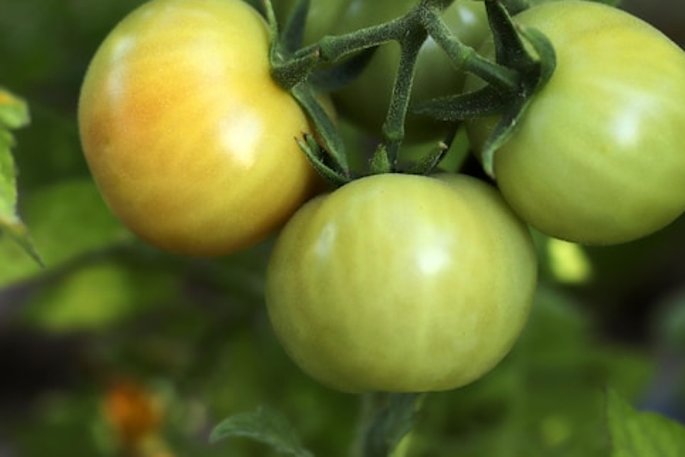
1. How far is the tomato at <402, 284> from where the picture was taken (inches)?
16.8
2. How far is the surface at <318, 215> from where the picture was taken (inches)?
17.3
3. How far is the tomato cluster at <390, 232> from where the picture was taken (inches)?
16.9
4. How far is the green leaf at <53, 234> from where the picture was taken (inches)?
22.0
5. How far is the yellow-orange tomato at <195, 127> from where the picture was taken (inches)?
17.5
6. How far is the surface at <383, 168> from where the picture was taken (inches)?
17.7
